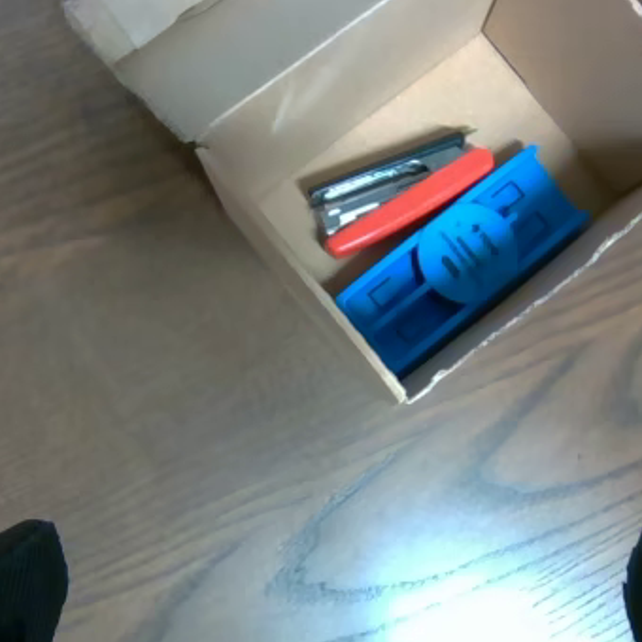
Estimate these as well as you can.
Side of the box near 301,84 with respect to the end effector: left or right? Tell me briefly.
Should be left.

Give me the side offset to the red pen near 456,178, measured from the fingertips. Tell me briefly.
From here, 6.2 centimeters to the right.

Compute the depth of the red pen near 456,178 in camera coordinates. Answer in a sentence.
It's 33.2 centimeters away.

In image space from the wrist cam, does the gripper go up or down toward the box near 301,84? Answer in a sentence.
Shift up, then it points at the box near 301,84.

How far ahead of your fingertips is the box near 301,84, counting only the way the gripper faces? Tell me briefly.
21.8 centimeters or so.

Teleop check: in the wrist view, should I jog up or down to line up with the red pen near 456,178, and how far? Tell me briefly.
Roughly 0.5 centimeters up.

